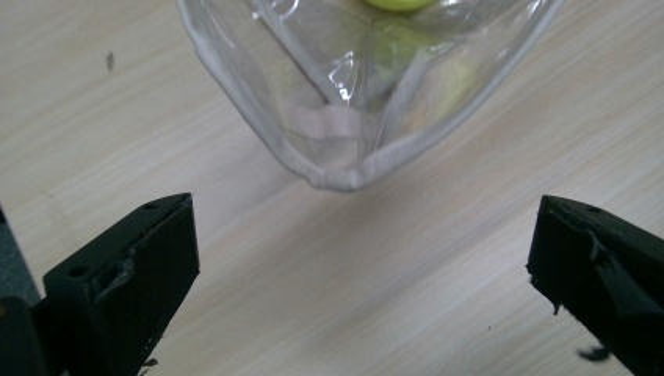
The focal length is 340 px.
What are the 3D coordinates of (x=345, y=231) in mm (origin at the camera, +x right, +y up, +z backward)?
(9, -28, -223)

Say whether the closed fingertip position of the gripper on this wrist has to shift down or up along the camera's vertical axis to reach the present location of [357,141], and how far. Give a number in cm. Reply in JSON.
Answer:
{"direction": "up", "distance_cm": 3.9}

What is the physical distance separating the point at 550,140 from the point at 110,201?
303 millimetres

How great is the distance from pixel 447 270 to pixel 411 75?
12.3cm

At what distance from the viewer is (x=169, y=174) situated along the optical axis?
233 mm

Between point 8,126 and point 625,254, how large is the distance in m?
0.344

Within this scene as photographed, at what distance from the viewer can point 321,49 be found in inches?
9.62

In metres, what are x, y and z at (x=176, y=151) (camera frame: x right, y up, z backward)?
(-0.109, 0.026, -0.236)

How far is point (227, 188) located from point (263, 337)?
0.324 feet

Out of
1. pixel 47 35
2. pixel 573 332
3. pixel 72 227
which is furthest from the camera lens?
pixel 47 35

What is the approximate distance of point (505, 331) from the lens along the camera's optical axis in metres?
0.208

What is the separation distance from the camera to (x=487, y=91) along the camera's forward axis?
23.7 centimetres

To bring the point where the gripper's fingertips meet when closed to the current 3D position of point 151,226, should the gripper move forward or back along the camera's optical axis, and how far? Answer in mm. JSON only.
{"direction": "back", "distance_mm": 40}

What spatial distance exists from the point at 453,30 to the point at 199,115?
193 millimetres

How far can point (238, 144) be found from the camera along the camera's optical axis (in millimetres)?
235

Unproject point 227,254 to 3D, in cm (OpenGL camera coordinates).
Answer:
(-6.8, -4.3, -22.2)

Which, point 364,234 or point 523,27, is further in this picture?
point 523,27

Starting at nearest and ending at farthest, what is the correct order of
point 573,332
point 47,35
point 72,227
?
point 573,332
point 72,227
point 47,35

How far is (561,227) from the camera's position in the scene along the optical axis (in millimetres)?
80

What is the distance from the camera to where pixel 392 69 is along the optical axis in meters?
0.240

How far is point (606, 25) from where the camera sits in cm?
24.4

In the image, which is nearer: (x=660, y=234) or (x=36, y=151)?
(x=660, y=234)

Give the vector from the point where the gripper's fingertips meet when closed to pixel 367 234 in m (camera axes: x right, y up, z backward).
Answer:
(0.013, -0.022, -0.109)

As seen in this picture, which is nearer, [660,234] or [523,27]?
[660,234]

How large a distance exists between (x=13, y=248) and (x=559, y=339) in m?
1.161

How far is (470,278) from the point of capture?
0.705ft

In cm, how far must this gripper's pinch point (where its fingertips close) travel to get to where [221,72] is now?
6.5
